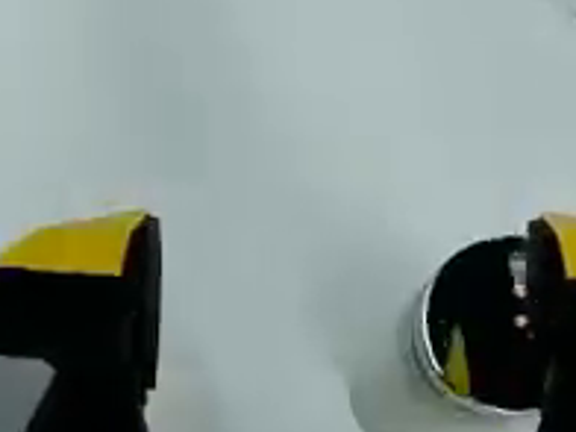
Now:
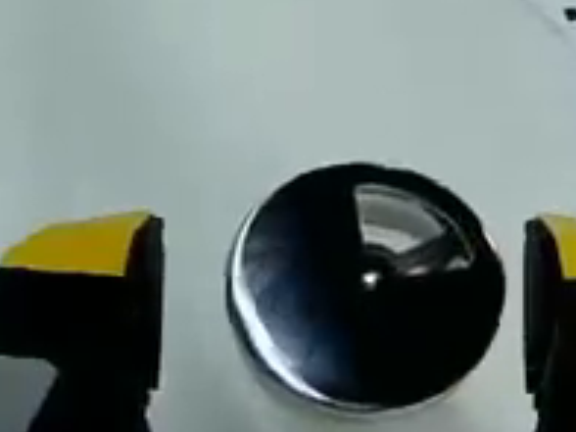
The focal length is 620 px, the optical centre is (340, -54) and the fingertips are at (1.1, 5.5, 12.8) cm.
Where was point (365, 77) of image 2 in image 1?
[446, 142]
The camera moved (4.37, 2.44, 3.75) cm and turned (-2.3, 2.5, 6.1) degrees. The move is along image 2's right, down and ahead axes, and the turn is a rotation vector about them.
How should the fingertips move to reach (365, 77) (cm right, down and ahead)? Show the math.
In image 1: (446, 142)
Lens distortion: too large to triangulate
Estimated depth ~ 28.8 cm
Right of the camera = (x - centre x) * depth / focal length = (365 - 340) * 28.8 / 620 = 1.2 cm
Down from the camera = (y - centre y) * depth / focal length = (77 - (-54)) * 28.8 / 620 = 6.1 cm
Offset = (right, down, depth) - fingertips = (1.2, 6.1, 28.8) - (1.1, 5.5, 12.8) = (0.1, 0.6, 16.0) cm
Between the fingers? no
